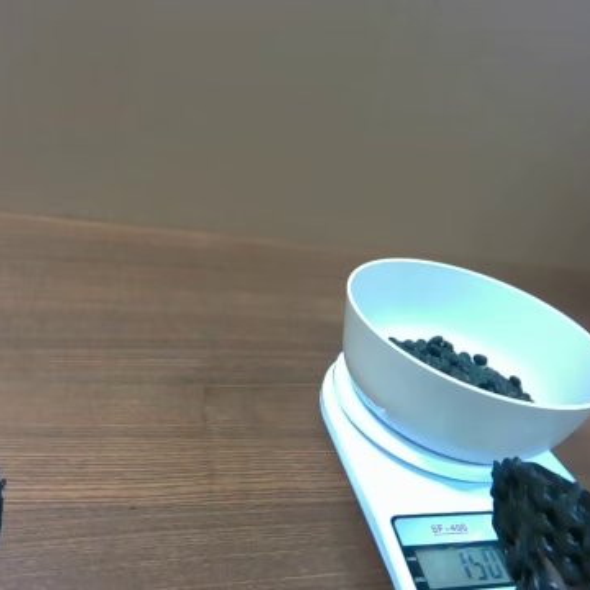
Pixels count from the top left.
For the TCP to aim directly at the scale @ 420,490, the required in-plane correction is 9.1 cm right and 16.0 cm down.
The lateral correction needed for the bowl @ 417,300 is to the right.
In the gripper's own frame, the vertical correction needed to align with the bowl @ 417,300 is 10.9 cm down.
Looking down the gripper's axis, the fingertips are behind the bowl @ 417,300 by 29.2 cm.
